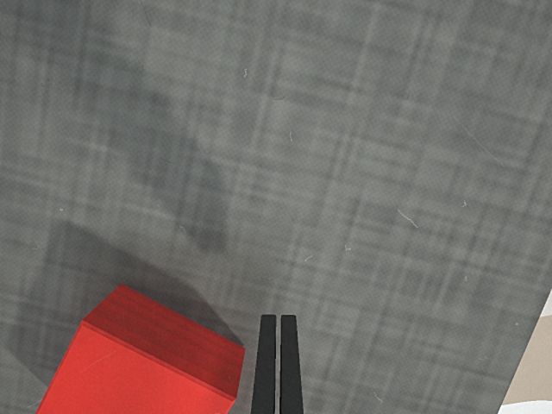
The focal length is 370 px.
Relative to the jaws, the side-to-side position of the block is 0.035 m left.
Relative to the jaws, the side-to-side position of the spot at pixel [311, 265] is 0.011 m right.
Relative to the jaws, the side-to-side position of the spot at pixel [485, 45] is 0.058 m right.
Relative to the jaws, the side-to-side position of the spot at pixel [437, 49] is 0.045 m right.
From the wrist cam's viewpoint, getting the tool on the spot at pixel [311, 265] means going up.
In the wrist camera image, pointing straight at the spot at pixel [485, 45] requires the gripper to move up.
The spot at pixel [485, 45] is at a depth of 0.105 m.
